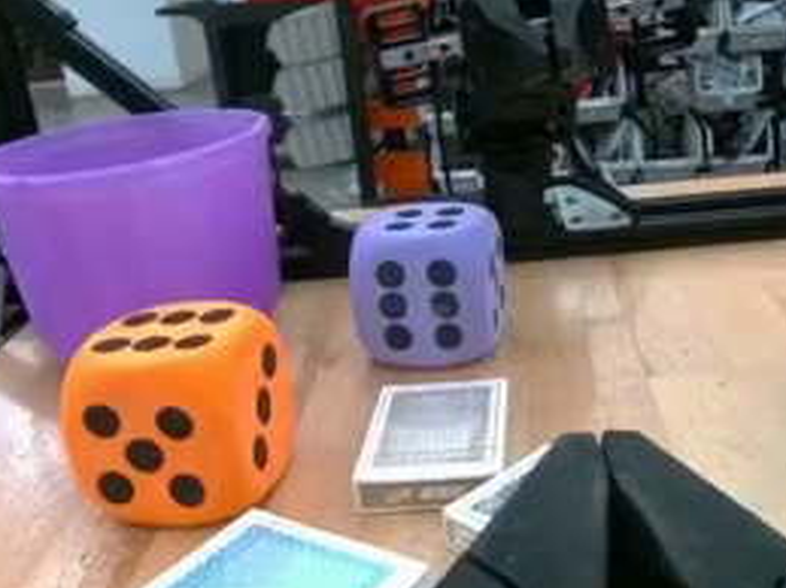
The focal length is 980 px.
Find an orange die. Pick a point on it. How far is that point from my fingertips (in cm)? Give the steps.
Where the fingertips would meet: pixel (593, 471), depth: about 10.9 cm
Orange die: pixel (174, 416), depth: about 41.4 cm
Forward = object depth - fingertip depth = 41.4 - 10.9 = 30.5 cm
Right of the fingertips: about -14.7 cm
Down from the fingertips: about 2.9 cm
Total distance = sqrt(forward^2 + right^2 + down^2) = sqrt(30.5^2 + (-14.7)^2 + 2.9^2) = 34.0 cm
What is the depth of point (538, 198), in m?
0.725
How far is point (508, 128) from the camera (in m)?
0.701
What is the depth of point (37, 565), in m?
0.418
